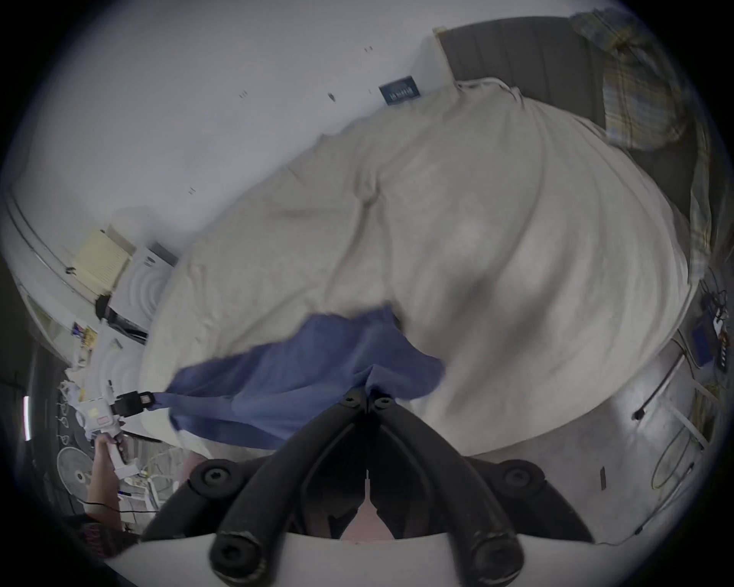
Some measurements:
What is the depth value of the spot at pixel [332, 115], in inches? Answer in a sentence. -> The estimated depth of the spot at pixel [332, 115] from the camera is 32.8 inches.
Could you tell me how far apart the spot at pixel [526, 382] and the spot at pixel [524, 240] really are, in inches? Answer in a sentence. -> The estimated distance from the spot at pixel [524, 240] to the spot at pixel [526, 382] is 6.2 inches.
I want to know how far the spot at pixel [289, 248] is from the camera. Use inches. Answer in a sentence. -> The camera is separated from the spot at pixel [289, 248] by 17.0 inches.
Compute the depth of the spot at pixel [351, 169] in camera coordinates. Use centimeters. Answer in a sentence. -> The spot at pixel [351, 169] is at a depth of 47.8 centimeters.
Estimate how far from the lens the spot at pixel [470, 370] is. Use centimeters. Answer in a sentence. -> The spot at pixel [470, 370] is at a depth of 18.4 centimeters.
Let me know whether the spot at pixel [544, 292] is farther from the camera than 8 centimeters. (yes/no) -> Yes.
